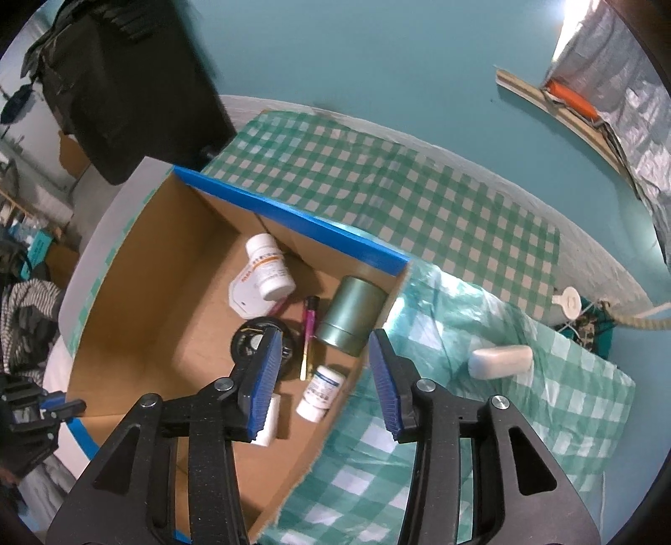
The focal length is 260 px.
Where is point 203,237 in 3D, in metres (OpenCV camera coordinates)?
(-0.144, -0.040, 0.281)

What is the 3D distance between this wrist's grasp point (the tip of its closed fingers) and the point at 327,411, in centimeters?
11.5

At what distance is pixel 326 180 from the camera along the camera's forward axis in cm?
72.3

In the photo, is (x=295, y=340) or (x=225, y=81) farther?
(x=225, y=81)

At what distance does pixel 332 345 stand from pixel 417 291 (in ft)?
0.35

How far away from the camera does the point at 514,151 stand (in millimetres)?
488

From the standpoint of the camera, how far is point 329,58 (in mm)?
537

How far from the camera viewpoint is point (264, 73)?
0.68 meters

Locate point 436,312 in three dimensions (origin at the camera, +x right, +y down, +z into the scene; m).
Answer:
(0.113, 0.041, 0.242)

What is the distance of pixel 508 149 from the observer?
500 millimetres

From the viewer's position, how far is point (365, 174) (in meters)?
0.69

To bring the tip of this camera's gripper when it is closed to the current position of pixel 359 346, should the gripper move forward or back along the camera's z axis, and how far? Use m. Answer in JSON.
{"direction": "forward", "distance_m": 0.078}

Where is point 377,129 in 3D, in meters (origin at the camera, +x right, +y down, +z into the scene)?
(0.164, -0.442, 0.710)

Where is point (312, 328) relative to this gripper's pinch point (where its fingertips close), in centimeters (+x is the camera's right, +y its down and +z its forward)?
(-1.2, 1.5, 10.2)

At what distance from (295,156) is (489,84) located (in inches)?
23.97

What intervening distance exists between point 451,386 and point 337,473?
143mm

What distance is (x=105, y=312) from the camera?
7.10 inches

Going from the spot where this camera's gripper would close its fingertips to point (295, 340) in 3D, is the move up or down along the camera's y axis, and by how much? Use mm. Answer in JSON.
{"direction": "down", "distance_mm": 28}

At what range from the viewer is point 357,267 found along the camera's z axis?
19.3 cm

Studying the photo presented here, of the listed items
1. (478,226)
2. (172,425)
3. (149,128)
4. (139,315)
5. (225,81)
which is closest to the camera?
(172,425)

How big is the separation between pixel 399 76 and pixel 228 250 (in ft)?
1.97

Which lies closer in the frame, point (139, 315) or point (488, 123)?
point (139, 315)

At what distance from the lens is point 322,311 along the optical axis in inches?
9.88

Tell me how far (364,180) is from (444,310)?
534 millimetres

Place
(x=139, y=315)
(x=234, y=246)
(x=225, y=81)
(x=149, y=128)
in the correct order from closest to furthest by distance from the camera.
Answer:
(x=139, y=315) → (x=234, y=246) → (x=149, y=128) → (x=225, y=81)

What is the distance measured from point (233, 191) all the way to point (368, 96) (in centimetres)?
65.2

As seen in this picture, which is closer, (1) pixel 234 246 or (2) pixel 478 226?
(1) pixel 234 246
